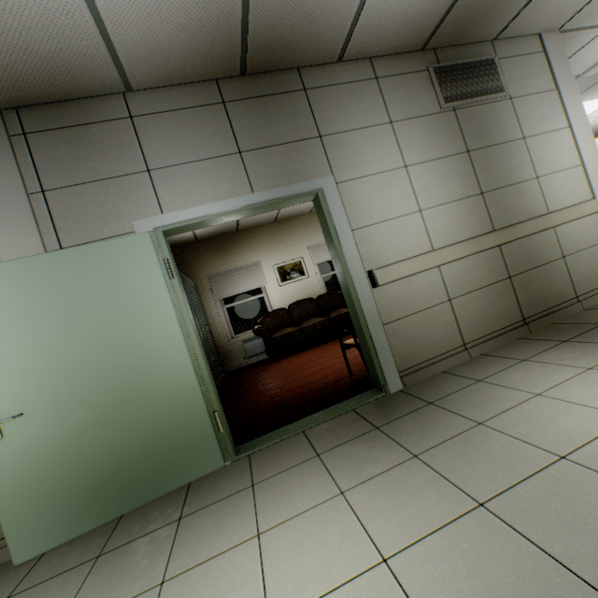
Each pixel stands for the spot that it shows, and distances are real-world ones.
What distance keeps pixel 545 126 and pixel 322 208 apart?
3.04 metres

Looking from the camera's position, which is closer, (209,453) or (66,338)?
(66,338)

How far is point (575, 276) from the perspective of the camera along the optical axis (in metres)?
3.50

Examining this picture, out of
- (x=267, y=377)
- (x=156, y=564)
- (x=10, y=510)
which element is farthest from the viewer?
(x=267, y=377)

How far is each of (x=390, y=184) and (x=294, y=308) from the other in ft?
15.2

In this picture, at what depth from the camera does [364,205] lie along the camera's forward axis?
300 centimetres

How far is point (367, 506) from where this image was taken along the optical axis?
155 cm

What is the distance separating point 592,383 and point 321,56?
11.4 ft

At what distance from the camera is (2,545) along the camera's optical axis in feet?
7.11

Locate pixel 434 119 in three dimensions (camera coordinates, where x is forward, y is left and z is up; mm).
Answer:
(3250, -1478, 1955)

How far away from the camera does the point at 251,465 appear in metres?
2.37

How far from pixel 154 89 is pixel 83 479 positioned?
321 cm

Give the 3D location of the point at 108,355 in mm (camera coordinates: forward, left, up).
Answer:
(2279, 1449, -431)

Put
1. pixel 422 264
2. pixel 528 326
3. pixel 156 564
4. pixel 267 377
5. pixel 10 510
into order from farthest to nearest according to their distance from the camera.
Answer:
pixel 267 377, pixel 528 326, pixel 422 264, pixel 10 510, pixel 156 564

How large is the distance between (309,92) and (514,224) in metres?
2.61

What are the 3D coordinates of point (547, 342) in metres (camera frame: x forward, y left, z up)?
(2.87, -2.38, -0.42)

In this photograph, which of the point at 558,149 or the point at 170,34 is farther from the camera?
the point at 558,149

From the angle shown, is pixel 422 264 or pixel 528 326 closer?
pixel 422 264

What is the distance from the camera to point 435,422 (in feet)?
6.95

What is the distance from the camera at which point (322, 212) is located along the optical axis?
292 cm

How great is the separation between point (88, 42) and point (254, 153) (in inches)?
52.8

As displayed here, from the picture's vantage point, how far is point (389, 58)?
319 centimetres

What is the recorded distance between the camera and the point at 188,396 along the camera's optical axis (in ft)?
7.92
